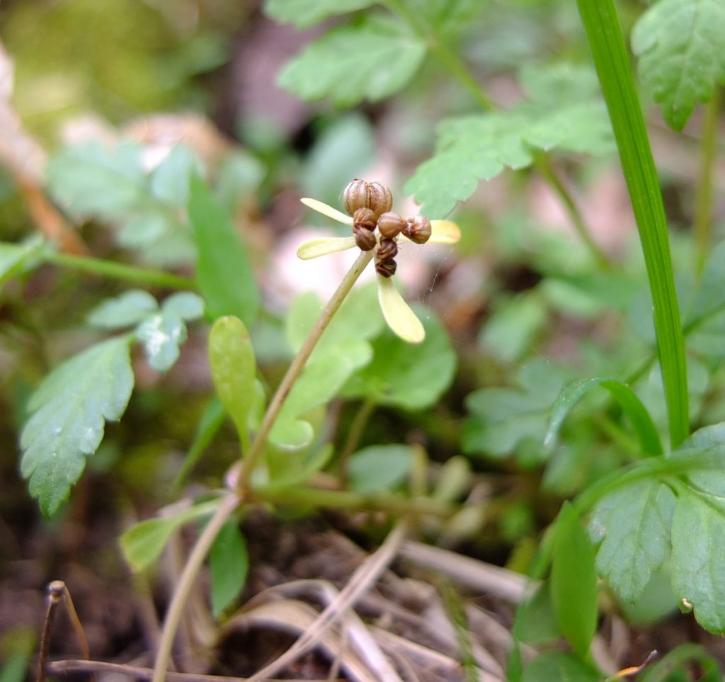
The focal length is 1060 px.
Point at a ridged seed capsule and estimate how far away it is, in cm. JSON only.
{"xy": [367, 197], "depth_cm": 6.7}
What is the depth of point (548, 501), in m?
0.10
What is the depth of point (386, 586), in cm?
8.7
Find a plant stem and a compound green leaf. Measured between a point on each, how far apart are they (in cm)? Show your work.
Plant stem: at (296, 371), depth: about 7.2 cm
Compound green leaf: at (512, 137), depth: about 8.0 cm
Offset across the image: about 2.4 cm
Depth offset = 8.0 - 7.2 = 0.8 cm
Total distance = sqrt(offset across the image^2 + depth offset^2) = sqrt(2.4^2 + 0.8^2) = 2.5 cm
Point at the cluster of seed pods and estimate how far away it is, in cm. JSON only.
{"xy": [381, 223], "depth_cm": 6.6}
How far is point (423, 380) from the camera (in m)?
0.09
